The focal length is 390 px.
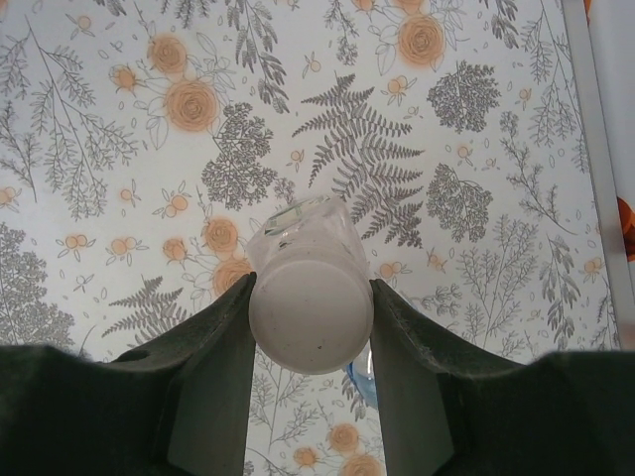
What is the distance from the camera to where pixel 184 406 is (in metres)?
0.064

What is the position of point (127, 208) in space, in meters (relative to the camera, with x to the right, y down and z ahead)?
(-0.155, -0.022, 0.314)

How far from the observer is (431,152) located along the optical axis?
333 millimetres

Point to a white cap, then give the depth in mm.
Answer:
(311,322), 122 mm

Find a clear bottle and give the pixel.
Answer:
(298, 226)

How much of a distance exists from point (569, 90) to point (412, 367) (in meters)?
0.362

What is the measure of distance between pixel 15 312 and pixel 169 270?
0.420 feet

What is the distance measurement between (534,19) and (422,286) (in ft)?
0.811

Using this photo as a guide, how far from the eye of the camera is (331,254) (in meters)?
0.127

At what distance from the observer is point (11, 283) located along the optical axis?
12.28 inches

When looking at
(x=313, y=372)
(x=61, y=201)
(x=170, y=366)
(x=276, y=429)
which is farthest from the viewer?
(x=276, y=429)

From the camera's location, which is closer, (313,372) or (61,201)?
(313,372)

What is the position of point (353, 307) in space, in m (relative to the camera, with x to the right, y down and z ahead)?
(0.011, 0.022, 0.122)

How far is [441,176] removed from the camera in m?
0.337

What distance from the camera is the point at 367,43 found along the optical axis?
0.318 meters

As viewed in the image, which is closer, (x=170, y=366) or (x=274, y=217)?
(x=170, y=366)

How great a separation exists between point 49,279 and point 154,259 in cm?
8.5

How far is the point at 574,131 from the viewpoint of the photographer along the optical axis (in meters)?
0.344

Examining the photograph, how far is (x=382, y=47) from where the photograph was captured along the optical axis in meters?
0.319
